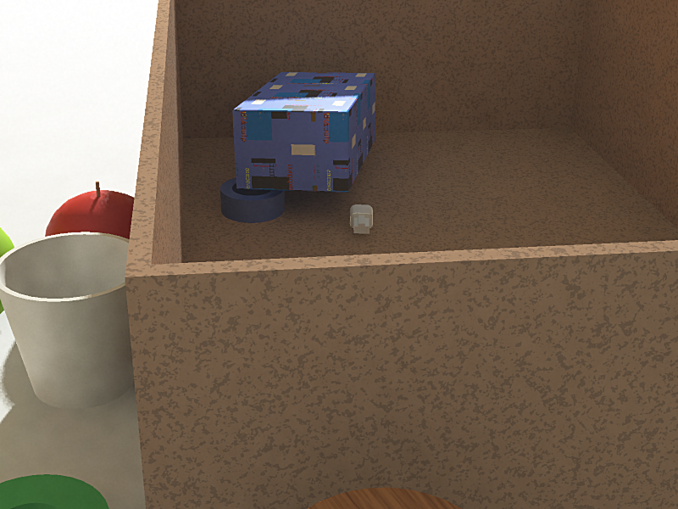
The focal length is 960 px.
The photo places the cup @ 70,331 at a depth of 49.7 centimetres.
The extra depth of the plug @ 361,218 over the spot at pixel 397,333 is 39.0 centimetres.
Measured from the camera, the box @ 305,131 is 71.9 centimetres away.
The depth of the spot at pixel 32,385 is 53.6 centimetres.
